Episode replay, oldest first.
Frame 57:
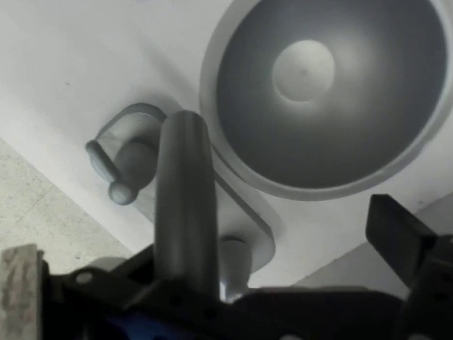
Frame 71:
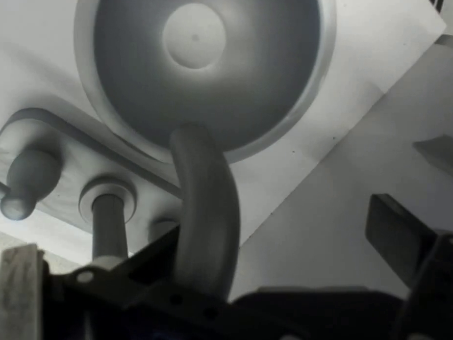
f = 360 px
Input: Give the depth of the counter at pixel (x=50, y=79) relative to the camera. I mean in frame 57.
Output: 24.0 cm.
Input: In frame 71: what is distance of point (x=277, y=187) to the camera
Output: 29.8 cm.
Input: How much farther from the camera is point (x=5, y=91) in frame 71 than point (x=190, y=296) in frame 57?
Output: 13.6 cm.
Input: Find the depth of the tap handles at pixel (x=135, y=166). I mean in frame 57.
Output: 21.9 cm.
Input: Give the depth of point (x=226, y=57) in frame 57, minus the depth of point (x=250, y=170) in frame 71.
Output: -5.2 cm.
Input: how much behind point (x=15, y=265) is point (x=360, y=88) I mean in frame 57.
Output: 15.6 cm.
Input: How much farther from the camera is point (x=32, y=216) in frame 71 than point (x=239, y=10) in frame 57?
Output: 4.1 cm.
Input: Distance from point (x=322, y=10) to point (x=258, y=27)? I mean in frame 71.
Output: 4.1 cm.
